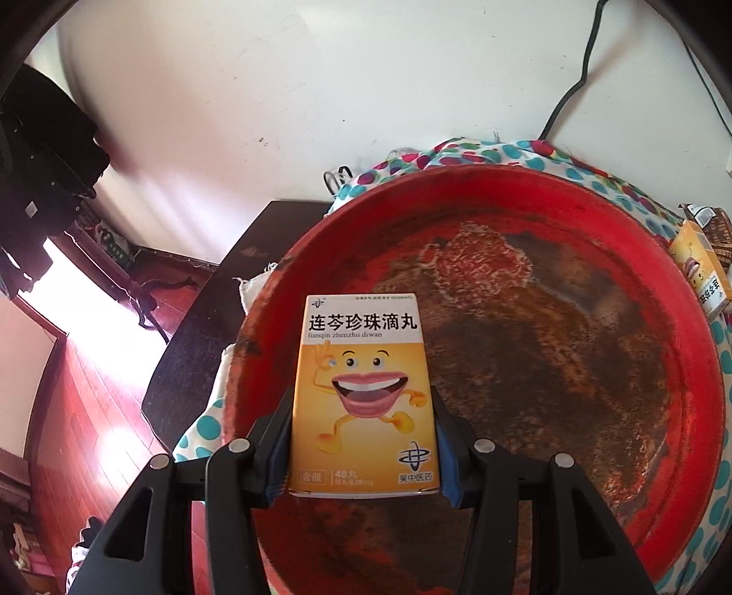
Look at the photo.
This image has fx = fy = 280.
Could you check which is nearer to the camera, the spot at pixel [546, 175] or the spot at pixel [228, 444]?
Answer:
spot at pixel [228, 444]
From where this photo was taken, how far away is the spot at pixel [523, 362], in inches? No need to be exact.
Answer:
6
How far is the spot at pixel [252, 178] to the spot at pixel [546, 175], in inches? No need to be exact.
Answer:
21
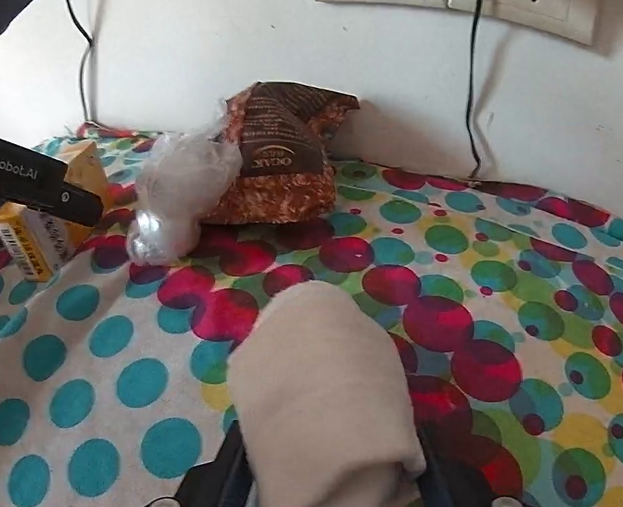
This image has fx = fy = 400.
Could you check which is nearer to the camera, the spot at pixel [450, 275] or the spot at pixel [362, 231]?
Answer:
spot at pixel [450, 275]
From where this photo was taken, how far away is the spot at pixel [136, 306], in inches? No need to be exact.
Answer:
7
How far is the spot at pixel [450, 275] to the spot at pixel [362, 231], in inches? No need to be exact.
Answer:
2
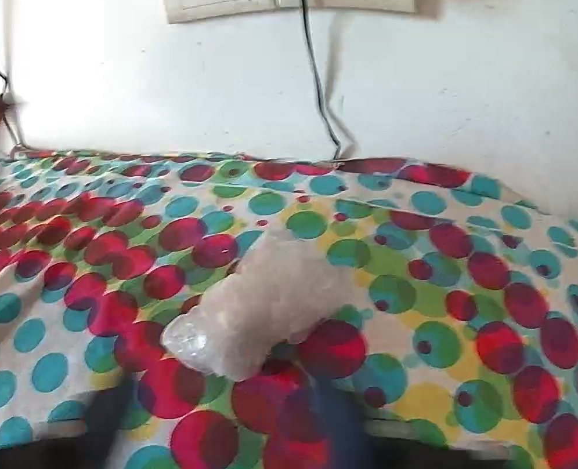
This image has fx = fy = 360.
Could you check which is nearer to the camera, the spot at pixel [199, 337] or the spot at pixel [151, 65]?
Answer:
spot at pixel [199, 337]
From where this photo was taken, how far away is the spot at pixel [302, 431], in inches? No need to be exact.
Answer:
5
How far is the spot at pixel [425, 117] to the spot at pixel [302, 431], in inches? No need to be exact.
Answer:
8
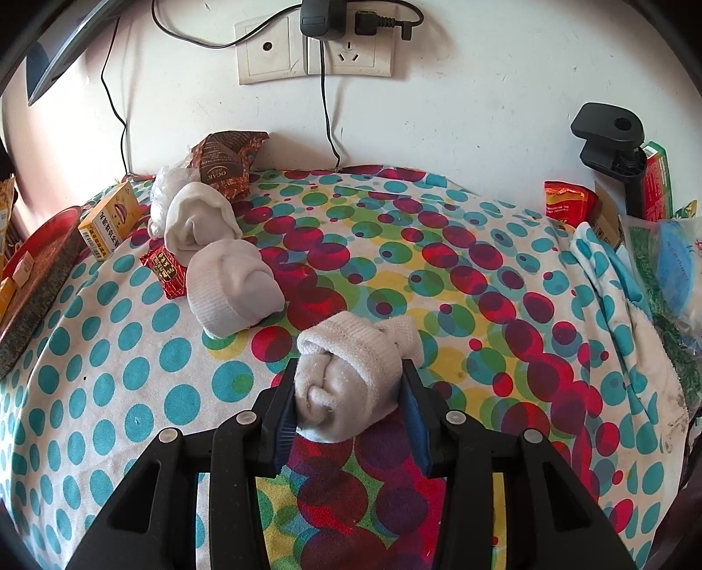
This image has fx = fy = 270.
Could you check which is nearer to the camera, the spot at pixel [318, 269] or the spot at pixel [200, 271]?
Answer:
spot at pixel [200, 271]
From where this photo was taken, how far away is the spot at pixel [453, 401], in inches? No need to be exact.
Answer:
5
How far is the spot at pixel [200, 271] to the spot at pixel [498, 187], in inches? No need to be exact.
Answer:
12
